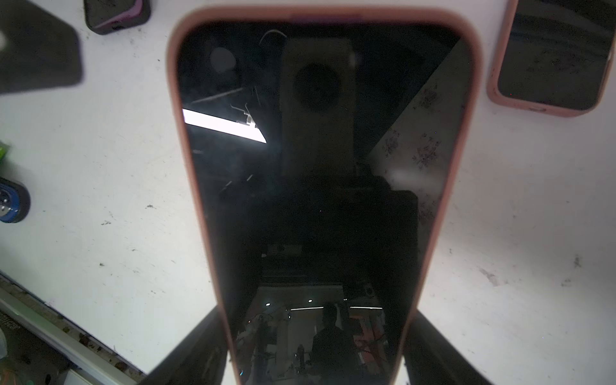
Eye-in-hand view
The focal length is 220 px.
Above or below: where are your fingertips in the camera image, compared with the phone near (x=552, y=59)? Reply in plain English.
The fingertips appear below the phone near (x=552, y=59) in the camera image.

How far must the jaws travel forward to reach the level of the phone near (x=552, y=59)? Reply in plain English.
In the gripper's forward direction, the gap from the tips to the phone near (x=552, y=59) measures 13.0 centimeters.

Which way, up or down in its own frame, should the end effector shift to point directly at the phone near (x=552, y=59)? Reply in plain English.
To aim directly at the phone near (x=552, y=59), the end effector must shift, in its own frame, up.

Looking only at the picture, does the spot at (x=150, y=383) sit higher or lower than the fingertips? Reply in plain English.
The spot at (x=150, y=383) is lower in the picture.

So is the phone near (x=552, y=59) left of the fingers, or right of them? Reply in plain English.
To grasp the phone near (x=552, y=59), the jaws have to slide right.

